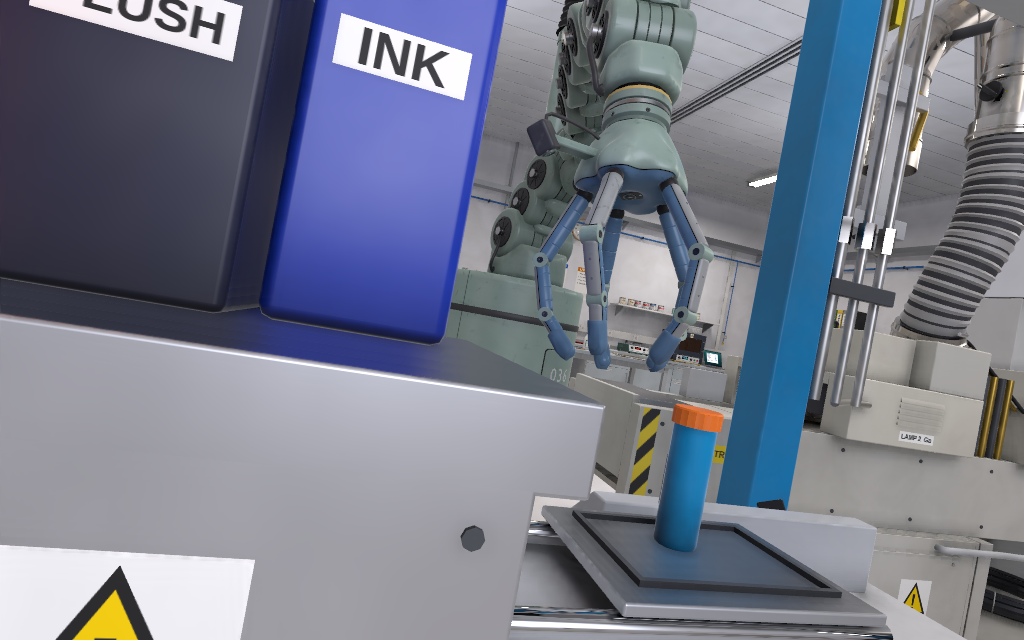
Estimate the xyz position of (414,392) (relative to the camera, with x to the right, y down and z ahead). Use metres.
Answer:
(-0.031, 0.023, 0.175)

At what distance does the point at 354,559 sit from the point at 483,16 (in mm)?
278

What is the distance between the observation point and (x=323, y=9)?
0.28 m

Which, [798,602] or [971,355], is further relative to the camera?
[971,355]

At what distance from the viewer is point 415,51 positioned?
0.968ft

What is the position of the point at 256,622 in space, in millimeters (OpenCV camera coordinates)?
(-77, 91, 166)

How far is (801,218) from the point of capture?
994mm

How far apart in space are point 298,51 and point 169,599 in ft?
0.95

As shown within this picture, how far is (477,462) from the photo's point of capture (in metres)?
0.18

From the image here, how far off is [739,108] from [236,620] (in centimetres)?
563.5

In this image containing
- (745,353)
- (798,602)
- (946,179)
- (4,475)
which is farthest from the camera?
(946,179)

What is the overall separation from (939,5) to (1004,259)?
0.85 metres

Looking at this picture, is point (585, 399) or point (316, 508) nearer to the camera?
point (316, 508)

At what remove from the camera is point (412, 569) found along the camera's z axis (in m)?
0.18

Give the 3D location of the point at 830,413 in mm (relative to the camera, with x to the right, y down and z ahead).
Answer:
(776, 228, 1340)

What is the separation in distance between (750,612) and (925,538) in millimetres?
1432

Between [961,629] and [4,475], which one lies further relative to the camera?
[961,629]

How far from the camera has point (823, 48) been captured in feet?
3.33

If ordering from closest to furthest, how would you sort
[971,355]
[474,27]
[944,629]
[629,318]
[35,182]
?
[35,182] → [474,27] → [944,629] → [971,355] → [629,318]

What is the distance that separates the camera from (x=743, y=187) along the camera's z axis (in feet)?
23.61

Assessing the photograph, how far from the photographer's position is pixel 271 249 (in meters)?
0.28

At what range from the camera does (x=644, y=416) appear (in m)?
1.19

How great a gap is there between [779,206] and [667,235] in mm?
690
